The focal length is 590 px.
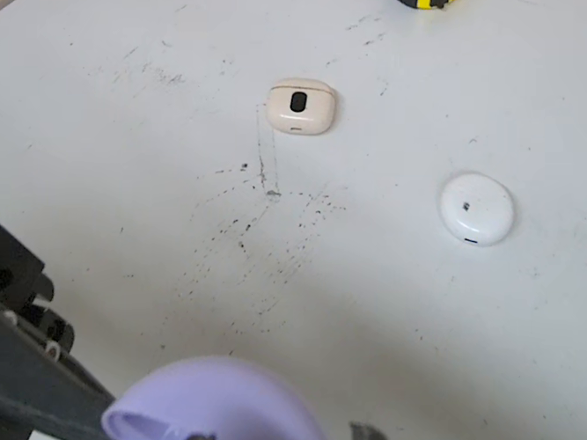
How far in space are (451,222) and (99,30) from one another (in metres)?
0.36

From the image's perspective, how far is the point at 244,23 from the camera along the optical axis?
1.766 feet

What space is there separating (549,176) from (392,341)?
0.17 metres

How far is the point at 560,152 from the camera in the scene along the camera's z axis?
0.46 metres

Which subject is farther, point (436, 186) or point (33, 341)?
point (436, 186)

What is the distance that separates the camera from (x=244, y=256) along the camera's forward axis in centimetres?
42.0

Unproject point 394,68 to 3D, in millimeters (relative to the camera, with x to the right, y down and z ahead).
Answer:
(88, -125, 503)

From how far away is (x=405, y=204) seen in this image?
43.5 centimetres

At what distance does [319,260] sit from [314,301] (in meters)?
0.03

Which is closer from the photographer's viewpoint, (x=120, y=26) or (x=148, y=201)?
(x=148, y=201)

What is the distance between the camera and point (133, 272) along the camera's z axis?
16.41 inches

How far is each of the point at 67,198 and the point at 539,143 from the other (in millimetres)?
365

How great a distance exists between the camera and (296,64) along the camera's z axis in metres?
0.51

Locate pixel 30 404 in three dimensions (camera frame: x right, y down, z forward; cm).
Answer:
(-5.8, 3.7, 13.6)

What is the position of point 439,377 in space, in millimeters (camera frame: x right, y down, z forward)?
(88, 86, 376)

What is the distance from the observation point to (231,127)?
18.76 inches

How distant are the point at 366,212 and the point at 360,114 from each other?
3.43 inches

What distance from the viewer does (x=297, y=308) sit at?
40.0 centimetres

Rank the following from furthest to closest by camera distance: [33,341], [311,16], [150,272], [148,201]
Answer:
1. [311,16]
2. [148,201]
3. [150,272]
4. [33,341]

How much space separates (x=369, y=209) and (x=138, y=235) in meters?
0.17

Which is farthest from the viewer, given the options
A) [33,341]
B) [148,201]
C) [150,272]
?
[148,201]

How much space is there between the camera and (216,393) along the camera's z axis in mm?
114

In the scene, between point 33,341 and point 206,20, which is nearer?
point 33,341
